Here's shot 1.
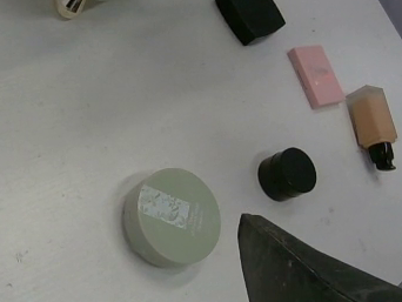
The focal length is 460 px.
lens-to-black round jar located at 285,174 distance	437 mm
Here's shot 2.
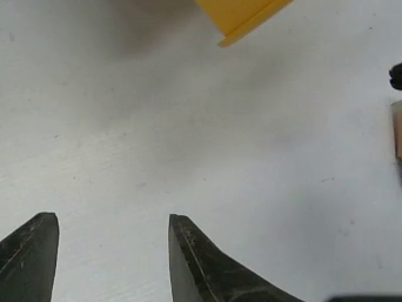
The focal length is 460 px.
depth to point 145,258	361 mm
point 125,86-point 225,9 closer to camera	point 225,9
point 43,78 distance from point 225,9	147 mm
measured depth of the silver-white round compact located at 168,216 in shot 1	350 mm
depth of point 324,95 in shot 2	510 mm
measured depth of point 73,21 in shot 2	373 mm
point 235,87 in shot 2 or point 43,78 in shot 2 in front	point 43,78 in shot 2
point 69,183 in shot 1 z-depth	341 mm
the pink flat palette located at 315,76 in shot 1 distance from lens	559 mm
